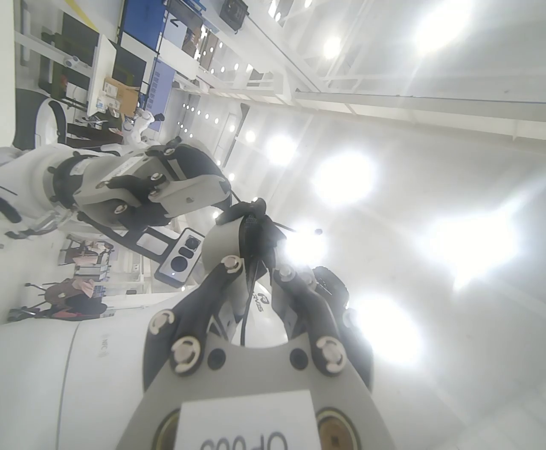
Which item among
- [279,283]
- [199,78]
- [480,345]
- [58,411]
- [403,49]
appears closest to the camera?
[279,283]

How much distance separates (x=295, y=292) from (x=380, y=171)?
3.80 meters

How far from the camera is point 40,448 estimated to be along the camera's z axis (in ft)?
0.73

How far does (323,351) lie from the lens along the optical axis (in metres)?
0.06

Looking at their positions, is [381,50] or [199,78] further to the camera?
[199,78]

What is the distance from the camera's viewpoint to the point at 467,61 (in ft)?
7.42

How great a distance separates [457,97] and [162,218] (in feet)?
11.93

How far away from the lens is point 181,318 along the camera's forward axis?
0.07 metres

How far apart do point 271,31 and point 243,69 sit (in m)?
2.04

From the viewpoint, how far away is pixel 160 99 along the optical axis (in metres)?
5.43

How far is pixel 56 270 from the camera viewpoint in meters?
3.48

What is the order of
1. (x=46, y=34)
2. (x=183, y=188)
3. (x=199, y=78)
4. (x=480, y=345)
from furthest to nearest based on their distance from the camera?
1. (x=199, y=78)
2. (x=480, y=345)
3. (x=46, y=34)
4. (x=183, y=188)

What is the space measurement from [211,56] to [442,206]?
7023 millimetres

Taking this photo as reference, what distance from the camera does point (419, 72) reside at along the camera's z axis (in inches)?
105.51

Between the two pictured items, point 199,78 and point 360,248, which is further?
point 199,78

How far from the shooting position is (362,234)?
127.68 inches

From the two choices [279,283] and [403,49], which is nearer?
[279,283]

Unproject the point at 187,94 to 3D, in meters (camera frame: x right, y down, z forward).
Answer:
(-2.580, -4.420, 6.540)

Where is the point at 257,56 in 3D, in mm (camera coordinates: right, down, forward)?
(-117, -3788, 4307)

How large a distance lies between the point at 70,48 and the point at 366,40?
4.29m

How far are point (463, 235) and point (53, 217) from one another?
10.936ft

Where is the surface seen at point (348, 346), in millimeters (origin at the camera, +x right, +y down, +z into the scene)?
(31, 45, 69)

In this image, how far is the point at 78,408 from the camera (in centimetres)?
25.1
